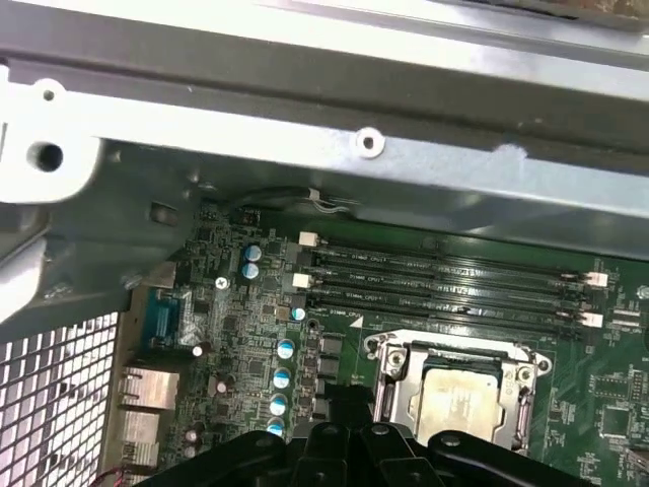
[request] Do you see a vent grille anywhere? Reply YES or NO.
[reply] YES.
[request] What distance is the spot at pixel <600, 448> from the camera at, in centimeters? A rough figure will do.
[reply] ~22 cm.
[request] Find any port block. Give the pixel, then the depth in centimeters. It may not be in the frame, in which case answer NOT_FOUND.
[reply] <143, 390>, 18 cm
